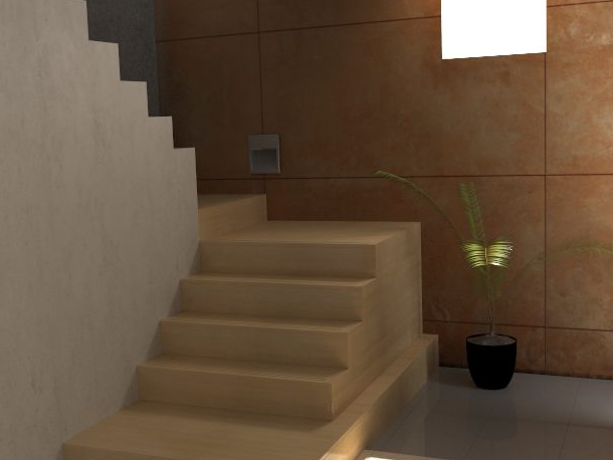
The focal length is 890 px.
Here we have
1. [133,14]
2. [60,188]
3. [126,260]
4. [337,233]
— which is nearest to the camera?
[60,188]

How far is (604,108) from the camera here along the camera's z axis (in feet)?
17.1

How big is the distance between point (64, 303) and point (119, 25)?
2474 millimetres

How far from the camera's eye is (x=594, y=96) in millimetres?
5237

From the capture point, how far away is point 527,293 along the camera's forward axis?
5.51 metres

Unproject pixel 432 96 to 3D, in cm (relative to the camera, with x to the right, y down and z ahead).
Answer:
(77, -82, 556)

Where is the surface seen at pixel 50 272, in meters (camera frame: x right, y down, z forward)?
(-1.12, 0.19, 3.82)

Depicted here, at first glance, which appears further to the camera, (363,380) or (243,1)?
(243,1)

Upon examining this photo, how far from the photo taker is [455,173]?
5.57m

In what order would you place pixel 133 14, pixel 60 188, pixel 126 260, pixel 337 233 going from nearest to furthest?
pixel 60 188 < pixel 126 260 < pixel 337 233 < pixel 133 14

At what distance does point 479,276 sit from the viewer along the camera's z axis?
18.4 ft

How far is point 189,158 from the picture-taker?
5002mm

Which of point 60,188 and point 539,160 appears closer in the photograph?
point 60,188

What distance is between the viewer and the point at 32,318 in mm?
3708

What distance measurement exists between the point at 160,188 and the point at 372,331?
1.35m

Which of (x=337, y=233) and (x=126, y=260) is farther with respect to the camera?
(x=337, y=233)

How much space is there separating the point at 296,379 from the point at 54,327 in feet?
3.78

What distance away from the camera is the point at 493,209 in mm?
5517

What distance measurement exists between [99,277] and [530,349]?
275cm

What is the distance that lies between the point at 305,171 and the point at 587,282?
187 cm

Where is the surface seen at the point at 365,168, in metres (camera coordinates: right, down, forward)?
(0.37, -0.40, 5.77)

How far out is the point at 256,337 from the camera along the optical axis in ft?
14.8

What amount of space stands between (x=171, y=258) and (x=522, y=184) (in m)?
2.15
